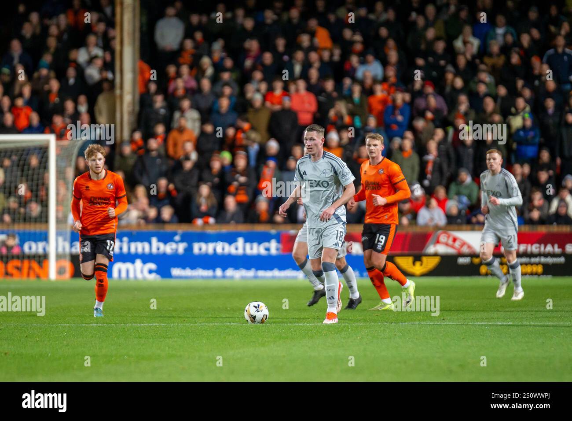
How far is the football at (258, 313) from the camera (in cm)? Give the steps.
Edge pixels: (244, 312), (268, 312)
True span ≈ 27.7 cm
Span in the image = 268 − 244 = 24 px
Focal length ≈ 870 px
Distance = focal length × true span / span in the image = 870 × 27.7 / 24 = 1004.1 cm
